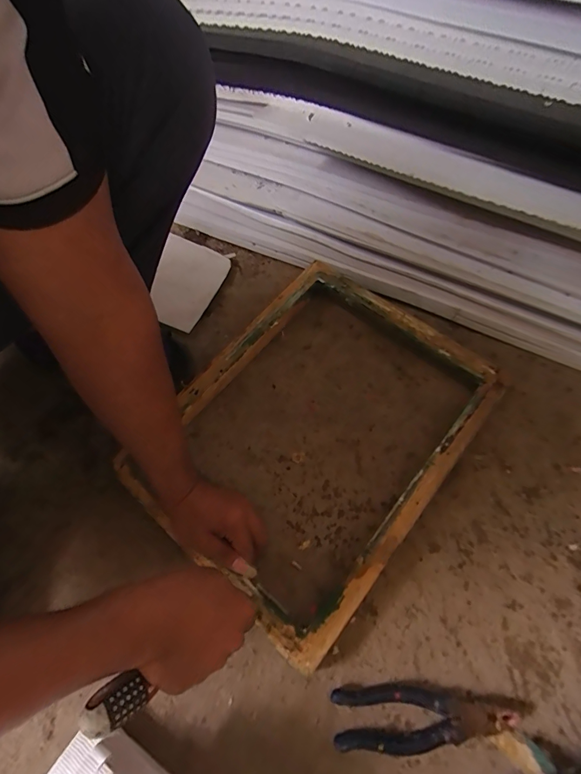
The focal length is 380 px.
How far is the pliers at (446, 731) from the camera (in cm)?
40.7
